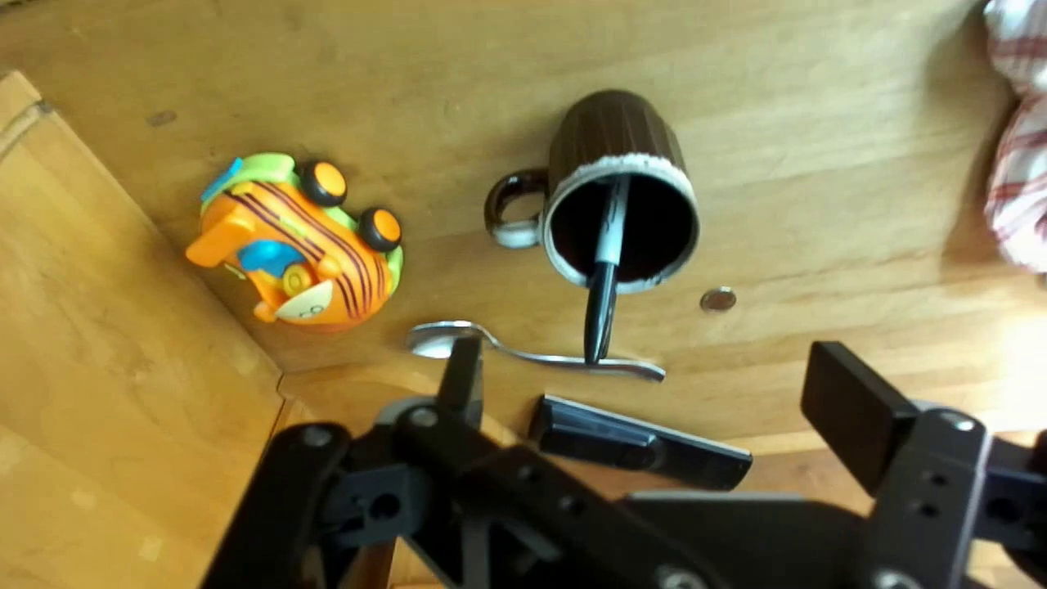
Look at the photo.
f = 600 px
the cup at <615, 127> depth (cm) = 28
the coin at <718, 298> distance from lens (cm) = 42
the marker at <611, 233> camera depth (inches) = 11
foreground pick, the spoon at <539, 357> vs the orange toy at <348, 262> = orange toy
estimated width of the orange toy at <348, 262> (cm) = 8
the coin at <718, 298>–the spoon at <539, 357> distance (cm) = 14
